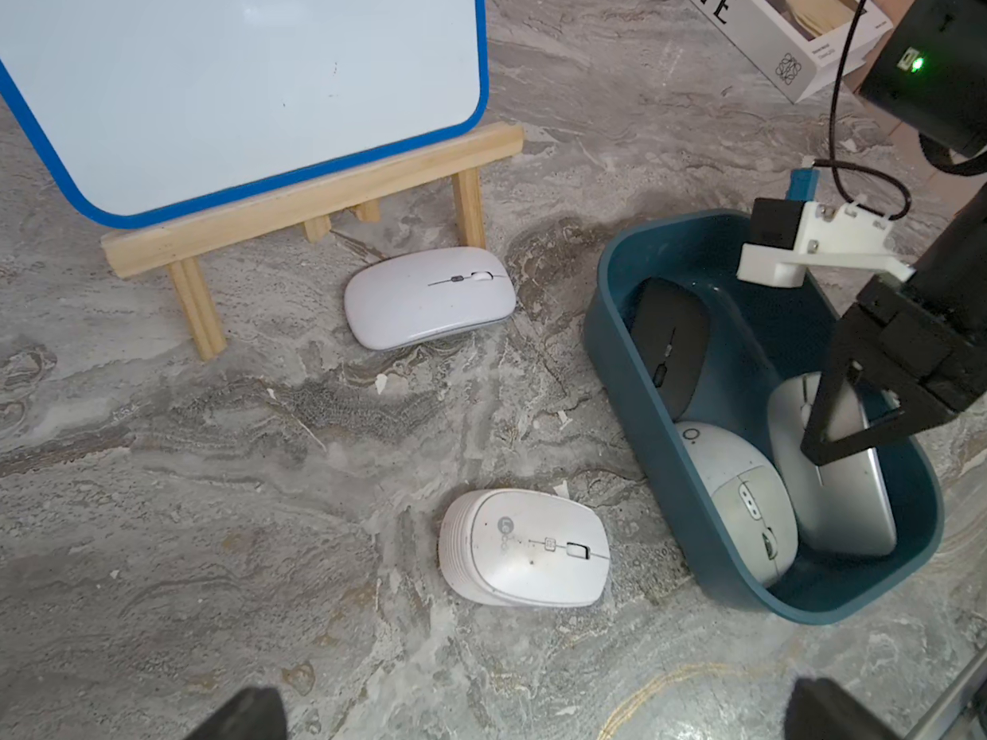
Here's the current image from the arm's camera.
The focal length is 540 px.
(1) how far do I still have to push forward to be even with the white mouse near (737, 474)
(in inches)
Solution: 8.1 inches
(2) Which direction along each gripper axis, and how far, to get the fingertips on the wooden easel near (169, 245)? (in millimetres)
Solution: left 165 millimetres, up 35 millimetres, forward 182 millimetres
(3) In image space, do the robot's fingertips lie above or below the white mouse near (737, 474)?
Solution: below
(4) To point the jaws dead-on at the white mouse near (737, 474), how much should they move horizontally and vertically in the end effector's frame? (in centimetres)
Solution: right 12.1 centimetres, down 9.8 centimetres
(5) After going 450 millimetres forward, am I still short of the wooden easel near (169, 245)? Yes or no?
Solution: no
